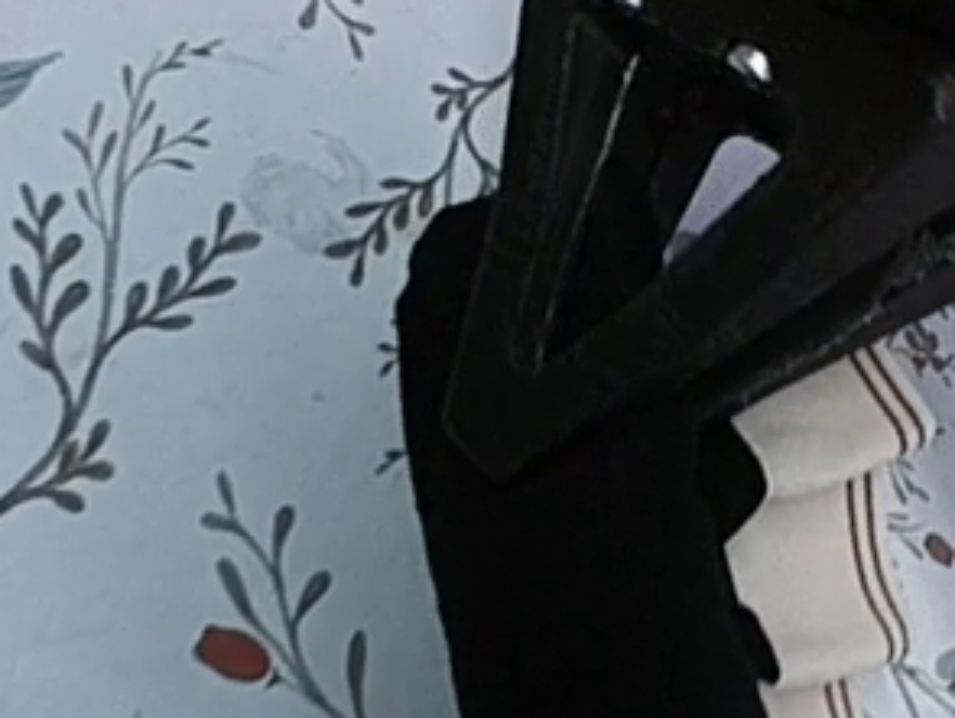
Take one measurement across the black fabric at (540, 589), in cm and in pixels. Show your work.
Physical size ≈ 4.1 cm
Edge pixels: (442, 610), (721, 553)
Size in the image = √((721 - 442)² + (610 - 553)²) = 285 px
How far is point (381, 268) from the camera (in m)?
0.173
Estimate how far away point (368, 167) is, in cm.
17.6
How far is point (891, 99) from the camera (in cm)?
10.1
